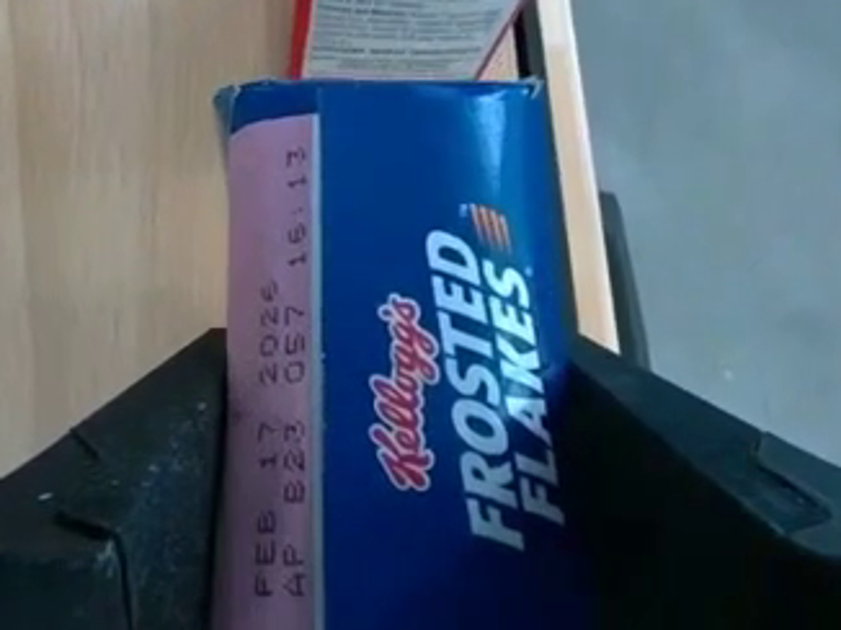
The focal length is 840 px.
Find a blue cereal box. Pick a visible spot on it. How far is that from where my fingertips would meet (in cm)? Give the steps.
Where the fingertips would meet: pixel (412, 372), depth ≈ 10.9 cm
Blue cereal box: pixel (403, 587), depth ≈ 8.1 cm
Forward = object depth − fingertip depth = 8.1 − 10.9 = -2.8 cm
Right of the fingertips ≈ -0.4 cm
Down from the fingertips ≈ 1.6 cm
Straight-line distance = √(forward² + right² + down²) = √((-2.8)² + (-0.4)² + 1.6²) = 3.2 cm
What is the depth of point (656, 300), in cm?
118.4
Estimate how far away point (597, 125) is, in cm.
125.4
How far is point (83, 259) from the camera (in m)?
0.217
